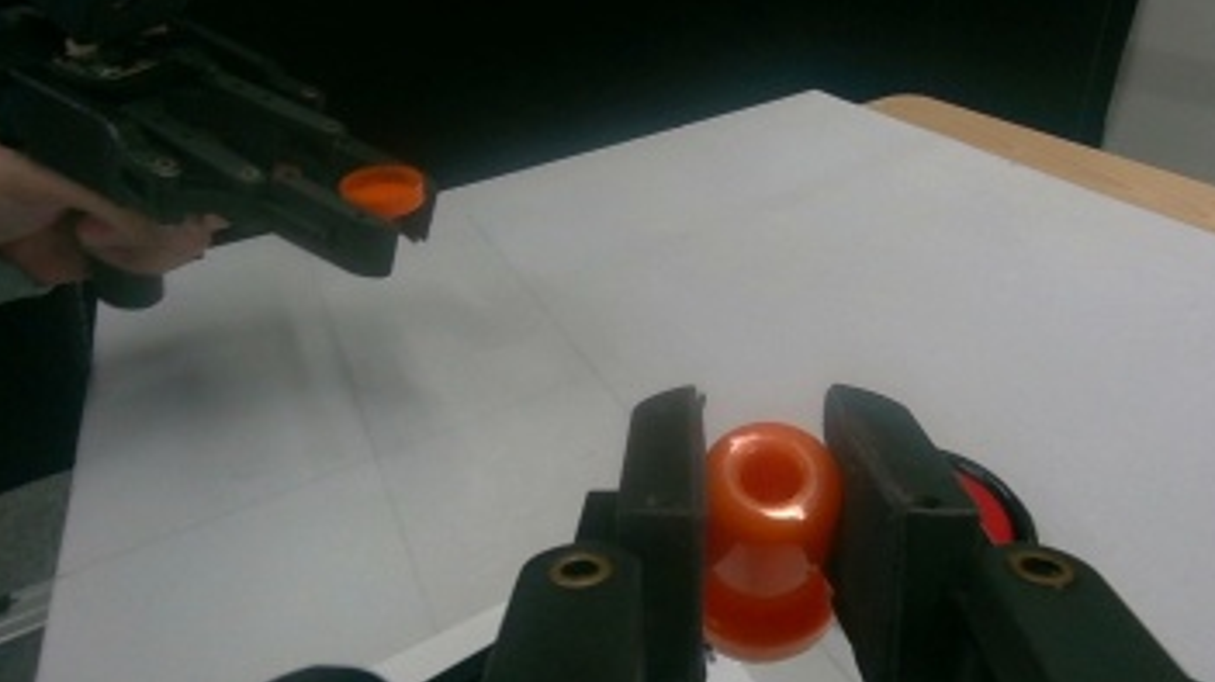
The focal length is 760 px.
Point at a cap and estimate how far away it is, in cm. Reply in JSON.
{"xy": [382, 188], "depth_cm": 25.3}
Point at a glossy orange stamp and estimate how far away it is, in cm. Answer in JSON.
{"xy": [770, 531], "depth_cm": 8.9}
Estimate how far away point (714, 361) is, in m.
0.316
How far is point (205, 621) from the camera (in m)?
0.231
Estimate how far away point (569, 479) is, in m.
0.268
